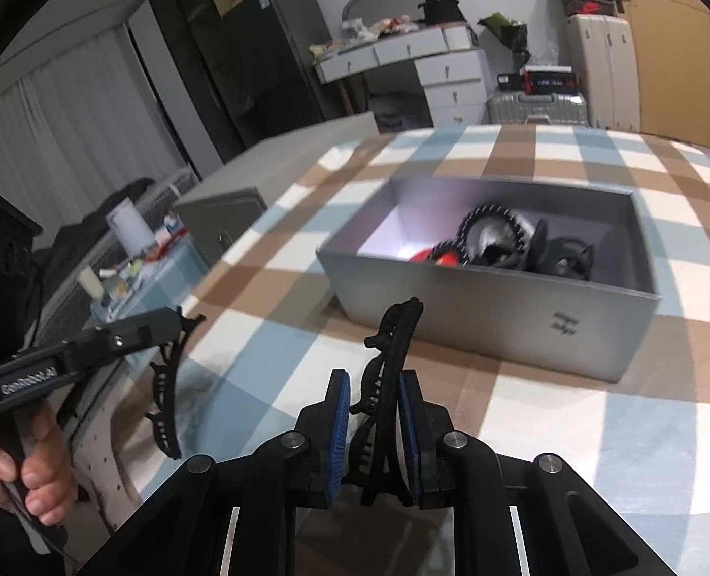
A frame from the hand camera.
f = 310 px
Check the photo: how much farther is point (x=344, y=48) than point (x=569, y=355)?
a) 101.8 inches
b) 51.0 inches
b) 51.0 inches
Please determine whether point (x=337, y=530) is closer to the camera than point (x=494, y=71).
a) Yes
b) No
a) Yes
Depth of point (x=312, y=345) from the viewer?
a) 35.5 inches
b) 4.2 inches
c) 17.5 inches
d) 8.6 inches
d) 8.6 inches
